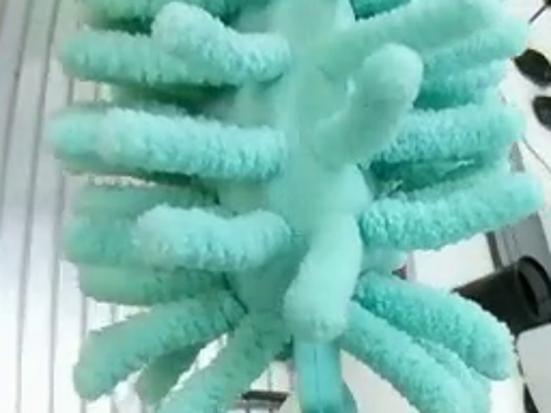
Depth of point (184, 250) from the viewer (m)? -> 0.105 m
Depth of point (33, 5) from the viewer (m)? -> 0.786 m
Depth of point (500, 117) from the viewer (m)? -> 0.120 m
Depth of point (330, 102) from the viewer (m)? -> 0.111 m
